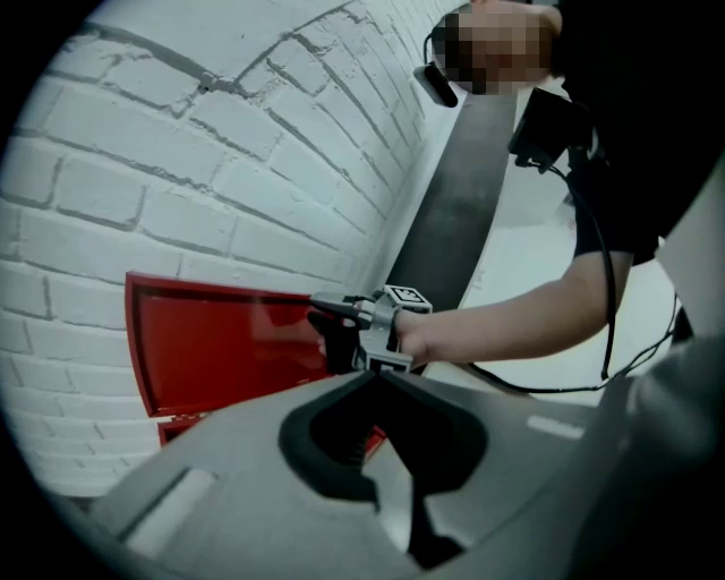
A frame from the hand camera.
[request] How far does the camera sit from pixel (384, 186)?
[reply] ~0.352 m.
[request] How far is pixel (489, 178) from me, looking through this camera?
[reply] ~0.360 m.
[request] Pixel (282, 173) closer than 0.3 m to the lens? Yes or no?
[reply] Yes.
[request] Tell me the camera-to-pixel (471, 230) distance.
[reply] ~0.376 m.
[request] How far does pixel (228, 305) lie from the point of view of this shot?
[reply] ~0.206 m.
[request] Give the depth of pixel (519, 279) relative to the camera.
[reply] ~2.346 m.
